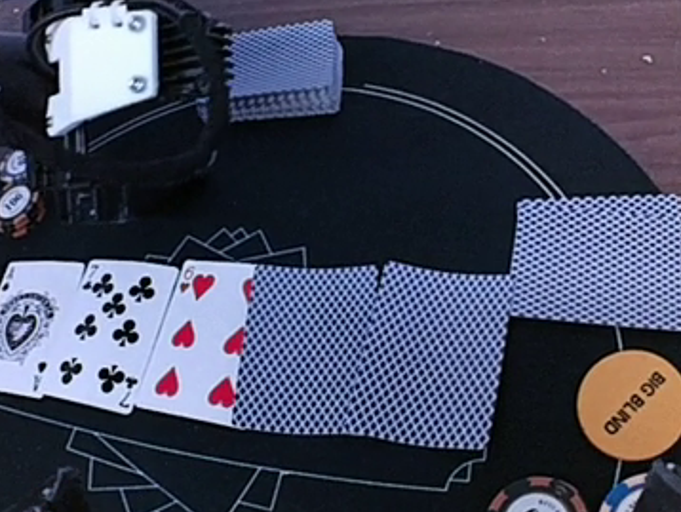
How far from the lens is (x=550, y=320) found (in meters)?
0.279

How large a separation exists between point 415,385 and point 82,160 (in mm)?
183

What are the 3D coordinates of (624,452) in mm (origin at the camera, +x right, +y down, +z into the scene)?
(113, 82, 237)

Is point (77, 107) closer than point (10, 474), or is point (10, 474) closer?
point (77, 107)

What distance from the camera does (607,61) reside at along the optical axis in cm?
36.1

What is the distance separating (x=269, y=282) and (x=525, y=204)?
0.435 ft

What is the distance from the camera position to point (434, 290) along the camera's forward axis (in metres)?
0.301

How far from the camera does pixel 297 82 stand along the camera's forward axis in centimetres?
37.9

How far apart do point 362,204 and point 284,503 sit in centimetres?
15.7

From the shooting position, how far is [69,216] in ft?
1.087

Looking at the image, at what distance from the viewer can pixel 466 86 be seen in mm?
370

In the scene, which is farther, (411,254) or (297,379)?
(411,254)

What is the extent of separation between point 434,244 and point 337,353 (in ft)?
0.236

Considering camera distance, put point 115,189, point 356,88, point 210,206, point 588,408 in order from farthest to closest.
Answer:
point 356,88, point 210,206, point 115,189, point 588,408

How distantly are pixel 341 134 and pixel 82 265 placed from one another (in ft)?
0.557

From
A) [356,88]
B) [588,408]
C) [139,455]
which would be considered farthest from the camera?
[356,88]

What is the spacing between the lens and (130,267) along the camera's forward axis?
34.6cm

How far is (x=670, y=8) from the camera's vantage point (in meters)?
0.375

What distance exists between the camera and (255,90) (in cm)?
38.2

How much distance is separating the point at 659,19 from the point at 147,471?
1.324 ft

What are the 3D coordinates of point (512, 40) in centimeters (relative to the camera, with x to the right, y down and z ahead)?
(11.1, -13.6, 38.7)

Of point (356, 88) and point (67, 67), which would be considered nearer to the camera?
point (67, 67)

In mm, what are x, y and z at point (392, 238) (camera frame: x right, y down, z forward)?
(26, -9, 322)
